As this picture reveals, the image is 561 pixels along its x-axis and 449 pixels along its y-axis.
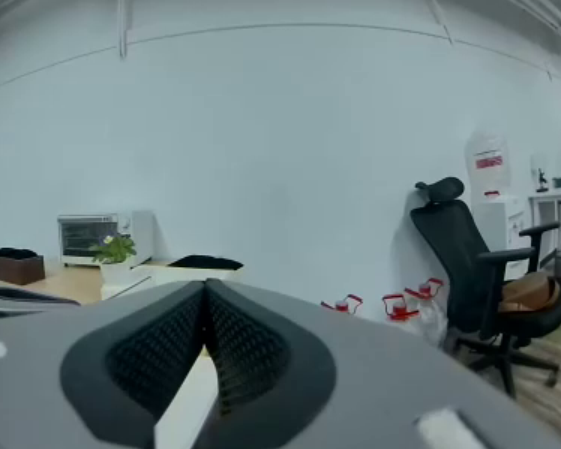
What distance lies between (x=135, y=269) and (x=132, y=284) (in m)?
0.081

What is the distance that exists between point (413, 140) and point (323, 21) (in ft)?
3.112

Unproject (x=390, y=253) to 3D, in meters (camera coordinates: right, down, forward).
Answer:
(0.642, 0.177, 1.369)

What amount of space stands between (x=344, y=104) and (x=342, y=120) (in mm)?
105

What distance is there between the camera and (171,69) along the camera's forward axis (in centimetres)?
100.7

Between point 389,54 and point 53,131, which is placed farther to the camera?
point 389,54

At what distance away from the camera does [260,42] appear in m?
1.102

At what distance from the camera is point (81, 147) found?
93.7cm

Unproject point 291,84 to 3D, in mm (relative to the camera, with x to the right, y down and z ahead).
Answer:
(102, -777, 1164)

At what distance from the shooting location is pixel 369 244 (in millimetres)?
1334

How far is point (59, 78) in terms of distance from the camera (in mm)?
820

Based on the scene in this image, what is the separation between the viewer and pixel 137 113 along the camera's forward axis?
0.993m

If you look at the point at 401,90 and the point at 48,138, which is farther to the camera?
the point at 401,90

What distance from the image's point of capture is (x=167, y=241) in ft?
3.630

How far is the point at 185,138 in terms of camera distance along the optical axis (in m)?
1.071

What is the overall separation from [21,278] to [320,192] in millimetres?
1386

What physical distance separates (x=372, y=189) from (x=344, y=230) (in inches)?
11.05

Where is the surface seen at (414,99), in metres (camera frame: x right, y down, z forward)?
(0.928, -0.745, 1.337)

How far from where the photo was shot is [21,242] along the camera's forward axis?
895 mm

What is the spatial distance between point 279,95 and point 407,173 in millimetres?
885
